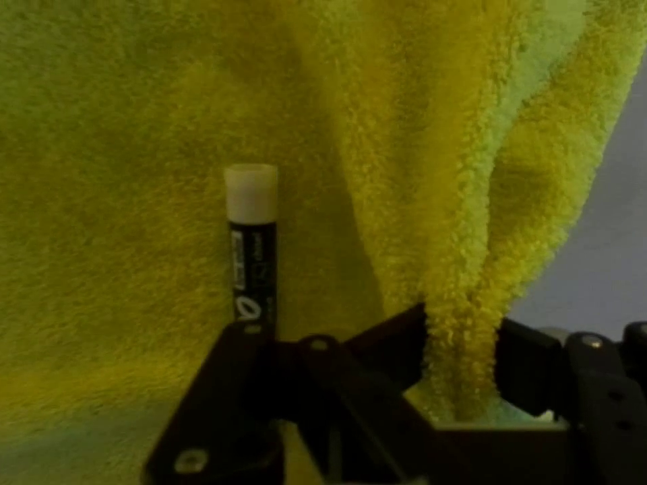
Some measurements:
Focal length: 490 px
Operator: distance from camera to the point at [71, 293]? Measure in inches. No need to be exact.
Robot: 8in
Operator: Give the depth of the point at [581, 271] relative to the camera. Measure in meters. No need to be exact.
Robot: 0.20m
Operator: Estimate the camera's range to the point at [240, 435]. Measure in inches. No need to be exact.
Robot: 4in
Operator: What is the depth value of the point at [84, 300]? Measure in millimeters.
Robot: 203mm
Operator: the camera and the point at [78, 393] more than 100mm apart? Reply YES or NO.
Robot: YES
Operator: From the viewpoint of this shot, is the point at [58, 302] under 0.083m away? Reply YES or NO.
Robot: NO
